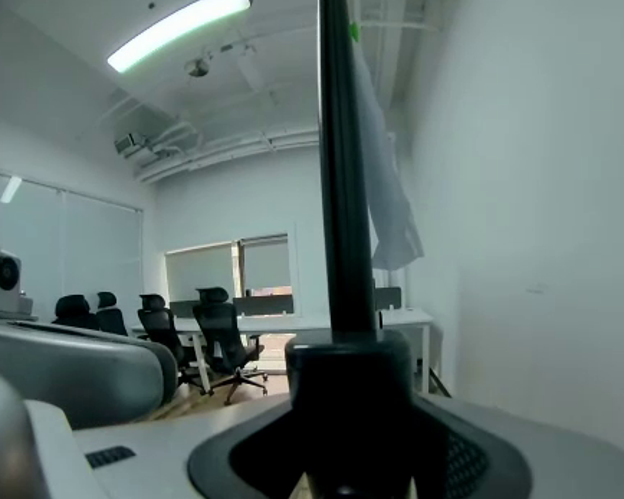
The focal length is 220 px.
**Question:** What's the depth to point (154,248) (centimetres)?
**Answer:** About 310.9 centimetres.

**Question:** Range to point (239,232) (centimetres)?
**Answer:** About 285.0 centimetres.

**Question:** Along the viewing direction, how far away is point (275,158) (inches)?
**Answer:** About 110.7 inches.

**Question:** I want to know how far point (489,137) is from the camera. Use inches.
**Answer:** About 34.3 inches.

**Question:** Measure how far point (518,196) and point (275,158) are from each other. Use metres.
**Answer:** About 2.670 metres.

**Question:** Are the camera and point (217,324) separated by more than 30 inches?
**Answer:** Yes.

